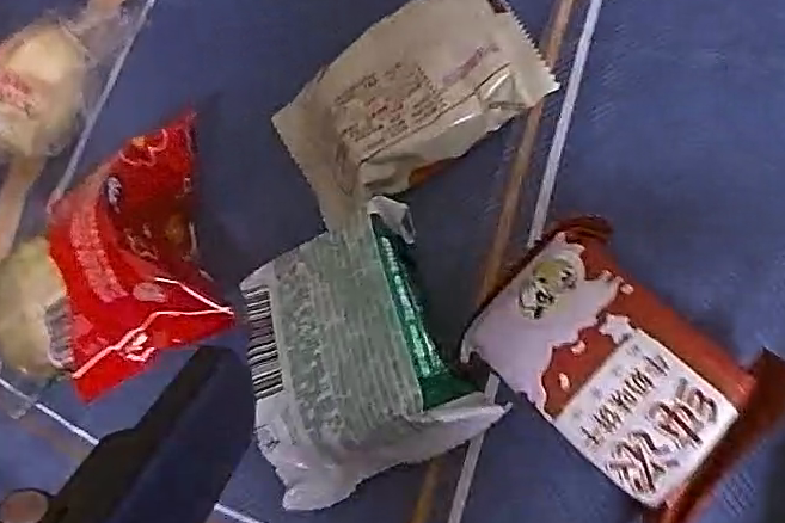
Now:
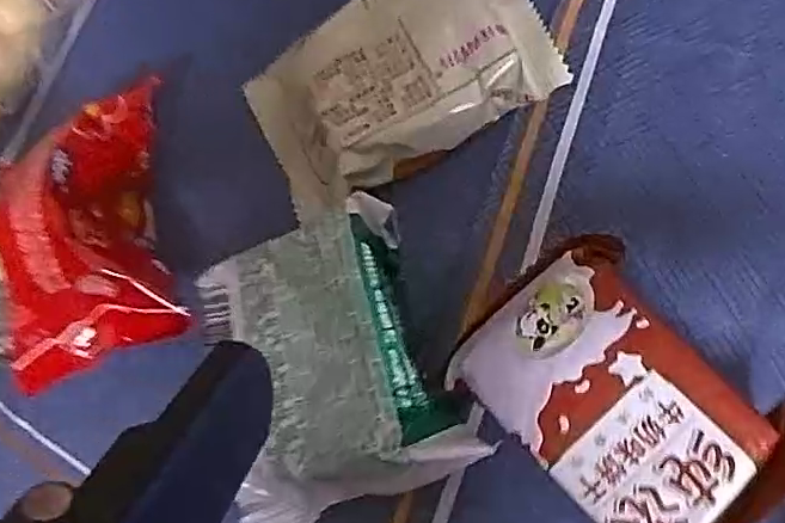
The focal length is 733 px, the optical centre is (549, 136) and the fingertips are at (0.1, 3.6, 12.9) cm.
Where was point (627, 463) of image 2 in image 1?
[621, 412]
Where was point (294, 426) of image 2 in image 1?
[330, 398]
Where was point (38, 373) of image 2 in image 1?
[96, 380]
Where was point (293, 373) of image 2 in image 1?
[327, 352]
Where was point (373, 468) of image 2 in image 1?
[399, 432]
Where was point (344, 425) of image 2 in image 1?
[372, 394]
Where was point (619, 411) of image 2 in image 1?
[611, 366]
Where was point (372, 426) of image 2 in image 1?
[396, 393]
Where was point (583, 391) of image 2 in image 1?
[579, 351]
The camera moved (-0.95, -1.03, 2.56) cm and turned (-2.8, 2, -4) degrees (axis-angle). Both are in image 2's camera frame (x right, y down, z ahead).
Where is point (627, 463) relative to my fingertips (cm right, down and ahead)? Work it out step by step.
In image 1: (621, 412)
Lens distortion: too large to triangulate
Estimated depth ≈ 13.9 cm
Right of the camera ≈ 1.6 cm
Down from the camera ≈ 6.7 cm
Offset = (right, down, depth) − fingertips = (1.6, 6.7, 13.9) − (0.1, 3.6, 12.9) = (1.5, 3.1, 1.0) cm
Between the fingers? no
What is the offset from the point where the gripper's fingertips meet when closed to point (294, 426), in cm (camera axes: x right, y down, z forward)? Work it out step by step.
In image 1: (330, 398)
Lens distortion: too large to triangulate
Estimated depth ≈ 14.4 cm
Right of the camera ≈ -5.6 cm
Down from the camera ≈ 6.3 cm
Offset = (right, down, depth) − fingertips = (-5.6, 6.3, 14.4) − (0.1, 3.6, 12.9) = (-5.7, 2.7, 1.5) cm
Between the fingers? no
